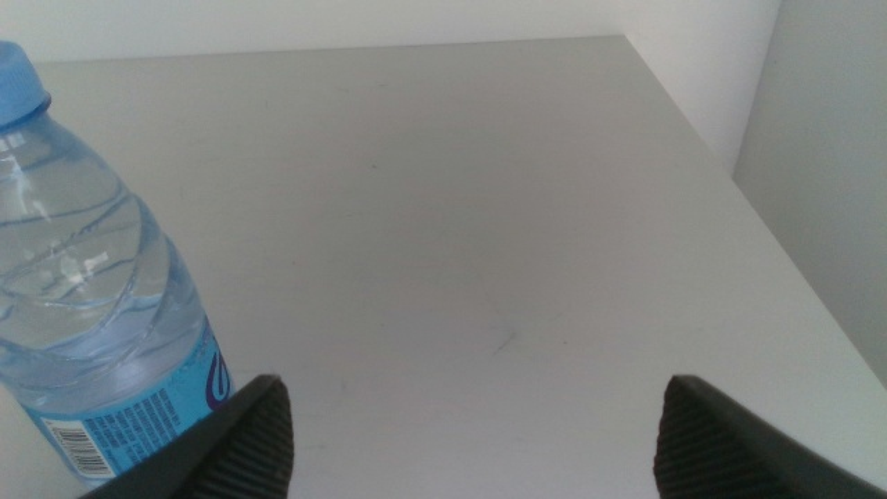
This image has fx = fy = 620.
What is the projected distance from the fingertips to the bottle along the approach direction?
Estimated 6.2 centimeters.
Could you tell me how far to the left or right the bottle is from the fingers?
Estimate: 10.4 centimeters to the left.
